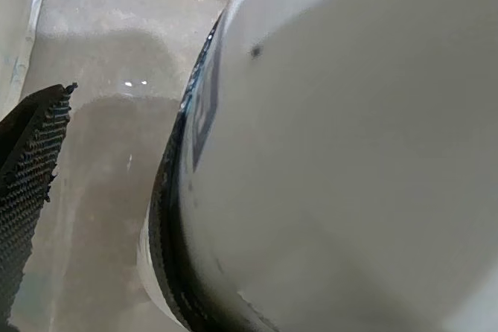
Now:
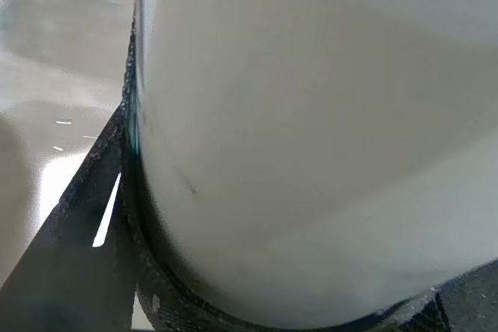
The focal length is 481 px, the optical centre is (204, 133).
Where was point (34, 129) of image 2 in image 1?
[181, 46]
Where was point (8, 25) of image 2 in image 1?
out of view
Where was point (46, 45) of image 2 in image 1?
out of view
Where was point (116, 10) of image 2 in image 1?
out of view
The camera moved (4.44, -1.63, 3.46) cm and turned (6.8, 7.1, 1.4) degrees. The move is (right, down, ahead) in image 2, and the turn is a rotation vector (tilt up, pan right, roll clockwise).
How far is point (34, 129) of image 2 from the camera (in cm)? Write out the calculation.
Match in image 1: (181, 46)
Lens distortion: small
Corrected for the turn = (181, 46) rotated by (-6.8, -7.1, -1.4) degrees = (120, 105)
Shift in x = 120 − 34 = 86 px
Pixels from centre = 120 − 204 = -84 px
Depth = (focal length × move right − pixels from centre × move ahead) ÷ shift = (481 × 4.44 − (-84) × 3.46) ÷ 86 = (2135.64 − (-290.64)) ÷ 86 = 2426.28 ÷ 86 = 28.2 cm
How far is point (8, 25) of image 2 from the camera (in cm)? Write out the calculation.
Match in image 1: out of view, so can't triangulate
Depth by eye ≈ 30.2 cm
